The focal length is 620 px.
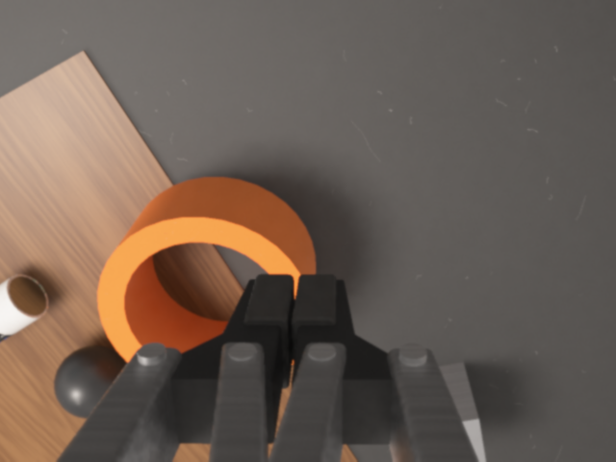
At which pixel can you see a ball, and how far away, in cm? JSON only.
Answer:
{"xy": [86, 378], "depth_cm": 33.4}

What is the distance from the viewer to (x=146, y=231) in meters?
0.277

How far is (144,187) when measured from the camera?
12.60 inches

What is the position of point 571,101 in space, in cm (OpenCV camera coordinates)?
(12.6, -6.2, 29.0)

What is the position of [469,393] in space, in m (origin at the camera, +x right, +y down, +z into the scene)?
(0.089, 0.089, 0.337)

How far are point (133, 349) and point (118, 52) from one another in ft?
0.464

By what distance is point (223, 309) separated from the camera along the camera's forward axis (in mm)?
351

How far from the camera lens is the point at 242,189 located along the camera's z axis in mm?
306

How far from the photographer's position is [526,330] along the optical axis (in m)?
0.349

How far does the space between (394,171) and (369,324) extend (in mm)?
94

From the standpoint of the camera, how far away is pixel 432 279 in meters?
0.337

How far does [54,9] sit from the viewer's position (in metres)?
0.285

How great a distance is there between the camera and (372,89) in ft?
0.961

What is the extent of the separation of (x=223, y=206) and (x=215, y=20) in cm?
8.4
